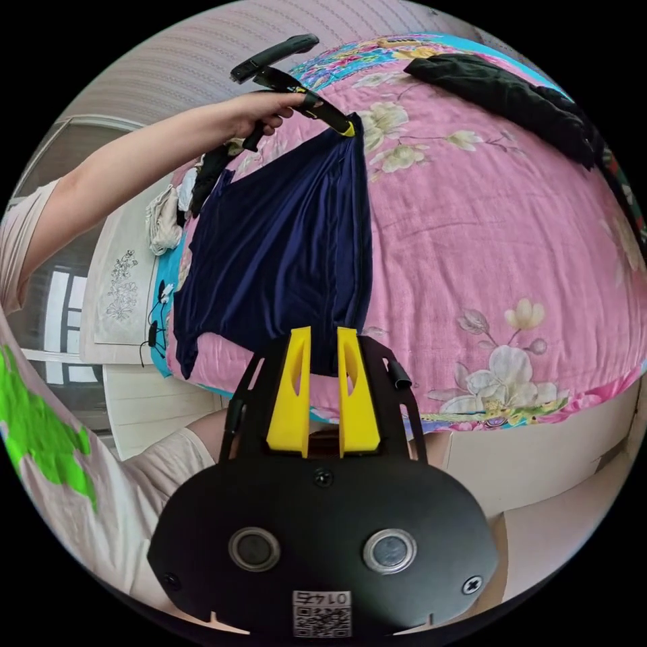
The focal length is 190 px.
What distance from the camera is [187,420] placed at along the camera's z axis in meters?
1.159

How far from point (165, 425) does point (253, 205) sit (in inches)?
60.97

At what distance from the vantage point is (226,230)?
0.394 meters

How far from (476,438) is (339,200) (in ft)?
2.921

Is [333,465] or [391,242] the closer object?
[333,465]

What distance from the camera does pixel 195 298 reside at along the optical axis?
445 mm

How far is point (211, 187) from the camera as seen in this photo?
1.779 feet

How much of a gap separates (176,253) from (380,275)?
104.3 centimetres

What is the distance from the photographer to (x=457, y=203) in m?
0.144

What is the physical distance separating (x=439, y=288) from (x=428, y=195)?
0.113 meters

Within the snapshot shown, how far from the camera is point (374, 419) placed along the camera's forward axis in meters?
0.066

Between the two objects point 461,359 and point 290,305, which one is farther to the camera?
point 290,305

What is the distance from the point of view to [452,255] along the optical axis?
15.4 centimetres

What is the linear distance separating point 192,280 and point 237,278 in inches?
10.91

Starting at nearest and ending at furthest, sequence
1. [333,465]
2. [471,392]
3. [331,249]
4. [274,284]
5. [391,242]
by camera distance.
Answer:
[333,465] → [471,392] → [391,242] → [331,249] → [274,284]

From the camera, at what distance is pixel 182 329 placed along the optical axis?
48.1 centimetres

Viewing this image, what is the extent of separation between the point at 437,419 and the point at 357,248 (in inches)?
8.78

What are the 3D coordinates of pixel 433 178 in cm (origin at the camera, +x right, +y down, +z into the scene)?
(13.0, -18.1, 15.6)

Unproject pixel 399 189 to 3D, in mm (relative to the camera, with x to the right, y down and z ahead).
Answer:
(94, -174, 181)

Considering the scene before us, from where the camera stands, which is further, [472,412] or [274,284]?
[274,284]

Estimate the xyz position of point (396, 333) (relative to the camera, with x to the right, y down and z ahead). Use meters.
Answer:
(0.077, 0.002, 0.188)

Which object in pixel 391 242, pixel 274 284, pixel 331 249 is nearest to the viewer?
pixel 391 242

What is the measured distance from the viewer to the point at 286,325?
0.263m
